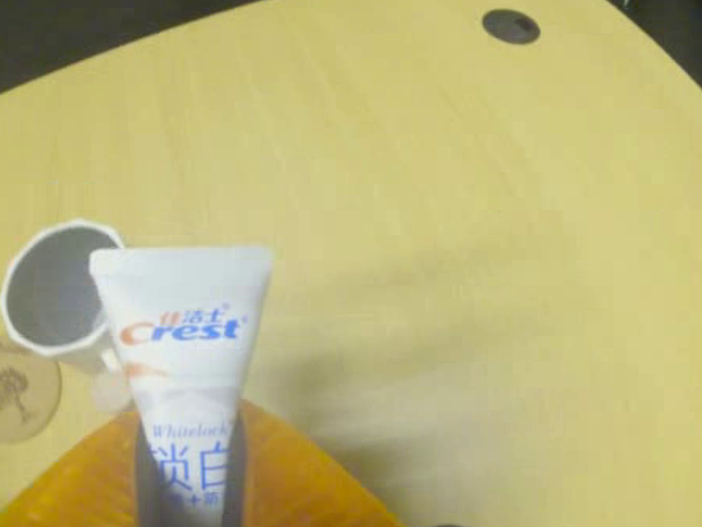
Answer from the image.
how far away is the spot at pixel x=543, y=22 from the camera in this shot About 42.5 cm.
If I'm looking through this camera, how far away is the spot at pixel x=294, y=519? About 9.3 cm.
What depth would a depth sensor at the camera report for the spot at pixel x=131, y=54? About 46.5 cm.
Estimate the true distance between the spot at pixel x=399, y=283 and the spot at pixel x=131, y=54. About 40.0 cm.
